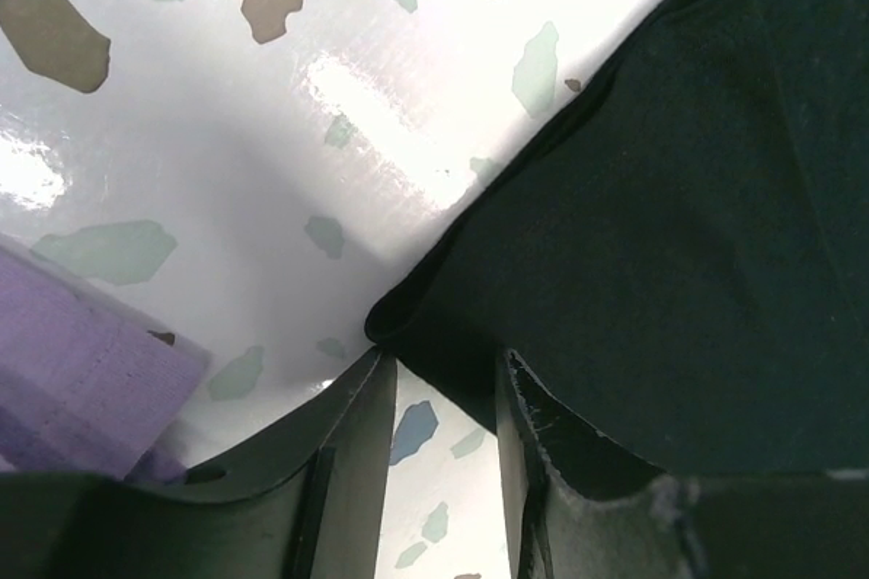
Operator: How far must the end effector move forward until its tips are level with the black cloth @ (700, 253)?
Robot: approx. 1.7 inches
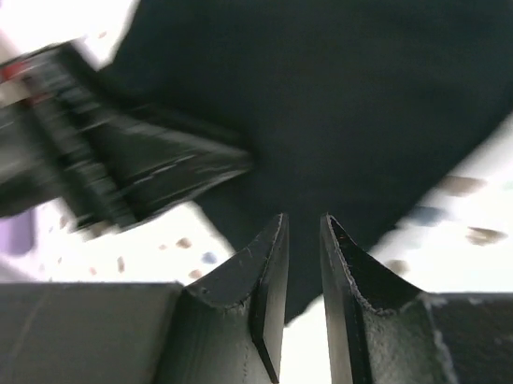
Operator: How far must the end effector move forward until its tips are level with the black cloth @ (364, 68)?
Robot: approx. 4.1 inches
